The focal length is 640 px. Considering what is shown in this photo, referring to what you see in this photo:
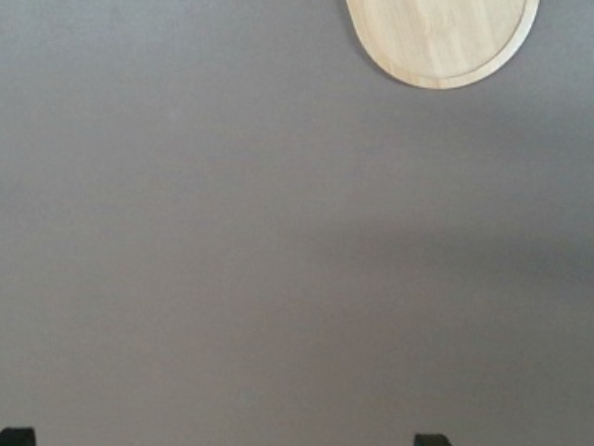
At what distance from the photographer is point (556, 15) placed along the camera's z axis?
48.5 centimetres

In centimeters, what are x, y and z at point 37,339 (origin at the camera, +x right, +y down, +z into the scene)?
(-23.3, 10.4, 56.0)

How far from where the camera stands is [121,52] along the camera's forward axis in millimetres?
493

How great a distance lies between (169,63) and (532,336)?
378 millimetres

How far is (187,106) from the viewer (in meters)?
0.504

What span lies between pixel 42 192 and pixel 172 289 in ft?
0.447

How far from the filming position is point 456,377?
0.567 m

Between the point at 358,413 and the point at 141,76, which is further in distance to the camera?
the point at 358,413

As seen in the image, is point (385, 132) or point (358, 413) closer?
point (385, 132)

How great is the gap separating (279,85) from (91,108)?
0.152 meters

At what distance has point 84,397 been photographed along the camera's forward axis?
1.890ft

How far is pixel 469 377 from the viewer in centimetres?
56.7

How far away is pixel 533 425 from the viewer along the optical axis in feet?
1.901

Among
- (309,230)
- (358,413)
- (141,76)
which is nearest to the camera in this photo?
(141,76)

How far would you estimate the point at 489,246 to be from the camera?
53.4 cm

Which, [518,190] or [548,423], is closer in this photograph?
[518,190]

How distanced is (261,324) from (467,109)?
0.245 meters

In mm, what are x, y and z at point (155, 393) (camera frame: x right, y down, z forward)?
(-129, 155, 574)

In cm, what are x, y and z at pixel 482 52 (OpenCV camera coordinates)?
(13.8, -12.7, 48.3)

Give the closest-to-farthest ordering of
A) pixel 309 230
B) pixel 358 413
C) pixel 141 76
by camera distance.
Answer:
pixel 141 76 → pixel 309 230 → pixel 358 413

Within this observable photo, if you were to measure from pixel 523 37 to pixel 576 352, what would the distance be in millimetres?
271

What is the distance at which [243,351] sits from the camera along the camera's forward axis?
562 mm

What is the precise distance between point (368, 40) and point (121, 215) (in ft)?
0.799
